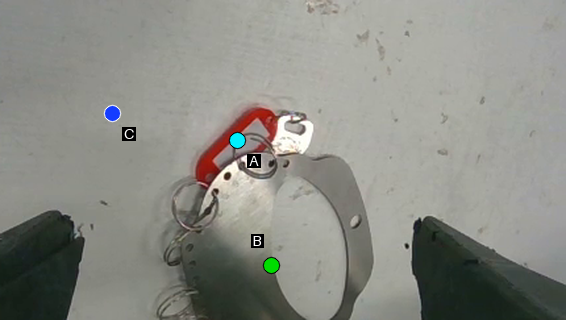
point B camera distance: 315mm
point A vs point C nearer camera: point C
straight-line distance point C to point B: 130mm
